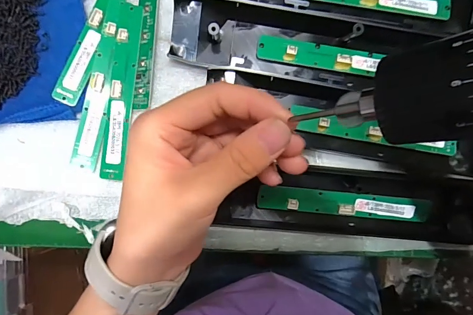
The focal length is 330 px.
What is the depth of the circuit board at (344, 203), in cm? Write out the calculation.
Opposite edges: (257, 196), (430, 212)
Actual size ≈ 13.8 cm
Size in the image = √((430 - 257)² + (212 - 196)²) = 174 px
Distance from the camera = focal length · actual size / size in the image = 330 · 13.8 / 174 = 26.2 cm
